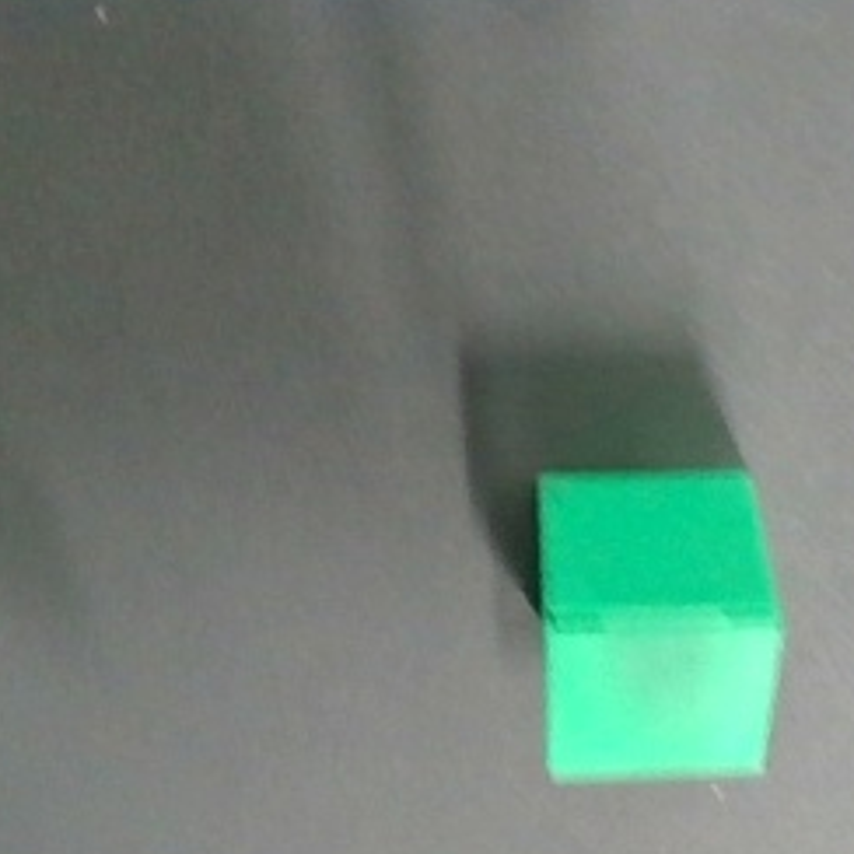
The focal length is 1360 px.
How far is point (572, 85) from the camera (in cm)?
17.5
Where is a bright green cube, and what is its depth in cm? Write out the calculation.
Location: (659, 600)
Endpoints: (658, 475), (665, 779)
Apparent size = sqrt((665 - 658)^2 + (779 - 475)^2) = 304 px
Actual size ≈ 4.8 cm
Distance = focal length * actual size / apparent size = 1360 * 4.8 / 304 = 21.5 cm
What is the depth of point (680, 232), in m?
0.191
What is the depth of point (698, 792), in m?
0.280
